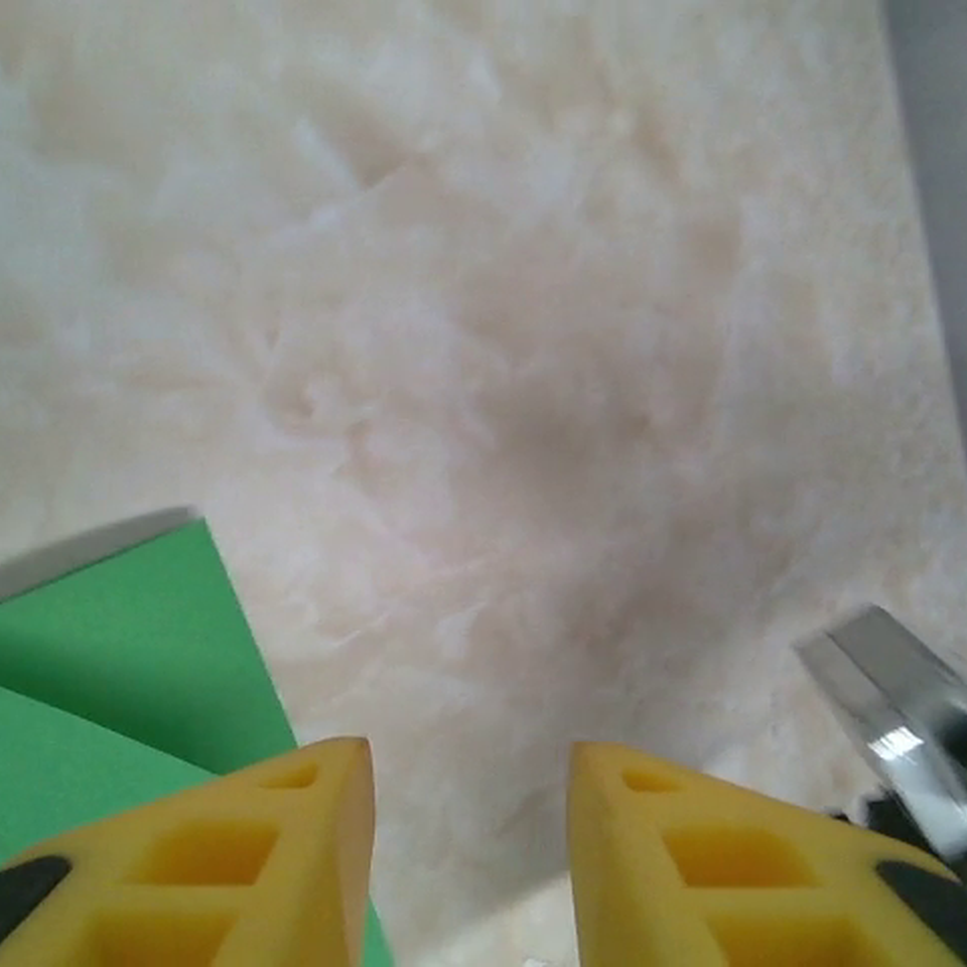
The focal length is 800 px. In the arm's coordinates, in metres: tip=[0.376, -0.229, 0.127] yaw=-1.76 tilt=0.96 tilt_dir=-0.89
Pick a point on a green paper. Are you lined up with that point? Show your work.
Green paper: pixel (135, 643)
Spot straight below the gripper: (128, 723)
Gap right in the image ≈ 0.000 m
Gap up in the image ≈ 0.017 m
Image right, in the arm's axes = (cos(yaw), sin(yaw)) = (cos(-1.76), sin(-1.76)) = (-0.188, -0.982)
Image up, in the arm's axes = (-sin(yaw), cos(yaw)) = (0.982, -0.188)
Move = gap right * image right + gap up * image up = 0.000 * (-0.188, -0.982) + 0.017 * (0.982, -0.188) = (0.017, -0.003) m
Target = tip + move = (0.376, -0.229) + (0.017, -0.003) = (0.393, -0.232) m
Distance to move = sqrt(0.017^2 + (-0.003)^2) = 0.017 m
Lined up (within 0.02 m)? 0.017 < 0.02, so yes
